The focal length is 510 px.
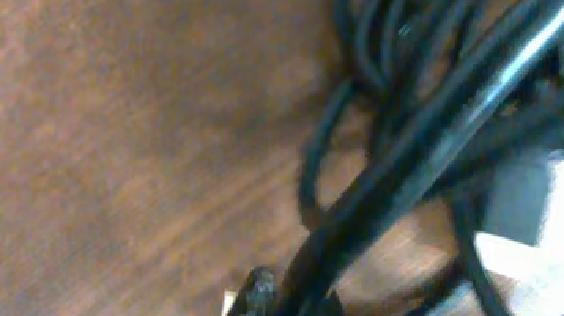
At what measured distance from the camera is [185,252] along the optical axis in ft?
0.494

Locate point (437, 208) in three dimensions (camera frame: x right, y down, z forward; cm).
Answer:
(4.8, 1.5, 15.9)

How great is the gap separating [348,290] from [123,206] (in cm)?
7.0

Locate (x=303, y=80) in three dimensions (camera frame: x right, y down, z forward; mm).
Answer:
(7, -24, 158)

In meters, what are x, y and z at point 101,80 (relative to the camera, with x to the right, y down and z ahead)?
(-0.053, -0.023, 0.152)

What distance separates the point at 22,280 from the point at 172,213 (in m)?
0.044

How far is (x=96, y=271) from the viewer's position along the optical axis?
14.8 centimetres

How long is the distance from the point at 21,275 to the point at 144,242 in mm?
34

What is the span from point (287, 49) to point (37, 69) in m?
0.075

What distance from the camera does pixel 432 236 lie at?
0.518ft

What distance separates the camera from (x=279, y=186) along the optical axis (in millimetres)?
155

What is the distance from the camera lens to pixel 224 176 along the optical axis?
0.153 m

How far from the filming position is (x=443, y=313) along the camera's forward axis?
0.513 ft

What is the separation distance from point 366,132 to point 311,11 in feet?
0.139

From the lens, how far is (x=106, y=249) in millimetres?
148

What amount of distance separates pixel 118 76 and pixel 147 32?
16mm

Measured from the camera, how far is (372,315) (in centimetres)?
15.4

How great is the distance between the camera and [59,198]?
5.83 inches
